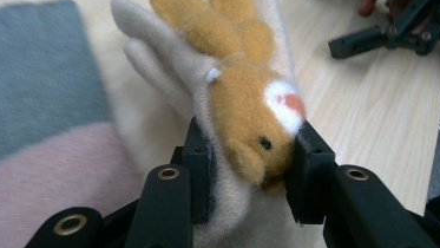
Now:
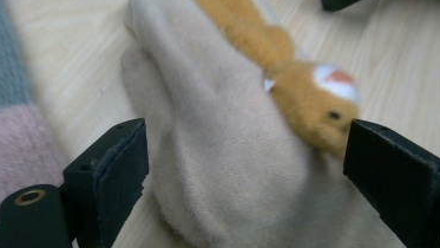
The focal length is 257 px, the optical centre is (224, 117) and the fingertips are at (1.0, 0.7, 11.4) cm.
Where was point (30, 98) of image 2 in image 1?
[109, 117]
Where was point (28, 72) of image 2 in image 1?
[106, 95]
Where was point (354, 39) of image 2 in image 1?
[355, 84]
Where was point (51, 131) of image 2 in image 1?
[124, 144]
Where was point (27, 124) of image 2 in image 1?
[109, 137]
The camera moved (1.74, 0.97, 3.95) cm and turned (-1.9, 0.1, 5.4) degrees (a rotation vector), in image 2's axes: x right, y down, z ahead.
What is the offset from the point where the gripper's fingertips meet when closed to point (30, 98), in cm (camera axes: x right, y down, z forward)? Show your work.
Match in image 1: (109, 117)
Lens distortion: small
Corrected for the turn = (109, 117) rotated by (1.9, -0.1, -5.4) degrees = (109, 119)
Disparity in x = 109 - 30 = 79 px
Pixels from centre = 109 - 224 = -115 px
Depth = (focal length · move right - pixels from centre · move ahead) / disparity = (257 · 1.74 - (-115) · 3.95) / 79 = (447.18 - (-454.25)) / 79 = 901.43 / 79 = 11.4 cm
Right of the camera = (x - centre x) · depth / focal length = (30 - 224) · 11.4 / 257 = -8.6 cm
Down from the camera = (y - centre y) · depth / focal length = (98 - 117) · 11.4 / 257 = -0.8 cm
Offset = (right, down, depth) - fingertips = (-8.6, -0.8, 11.4) - (1.0, 0.7, 11.4) = (-9.6, -1.5, 0.0) cm
Would closing now pinch that exact spot? no
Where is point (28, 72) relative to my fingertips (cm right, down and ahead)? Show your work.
Match in image 1: (106, 95)
Lens distortion: small
Corrected for the turn = (106, 95) rotated by (1.9, -0.1, -5.4) degrees = (103, 98)
Disparity in x = 103 - 28 = 75 px
Pixels from centre = 103 - 224 = -121 px
Depth = (focal length · move right - pixels from centre · move ahead) / disparity = (257 · 1.74 - (-121) · 3.95) / 75 = (447.18 - (-477.95)) / 75 = 925.13 / 75 = 12.3 cm
Right of the camera = (x - centre x) · depth / focal length = (28 - 224) · 12.3 / 257 = -9.4 cm
Down from the camera = (y - centre y) · depth / focal length = (72 - 117) · 12.3 / 257 = -2.2 cm
Offset = (right, down, depth) - fingertips = (-9.4, -2.2, 12.3) - (1.0, 0.7, 11.4) = (-10.4, -2.9, 0.9) cm
Would closing now pinch that exact spot? no
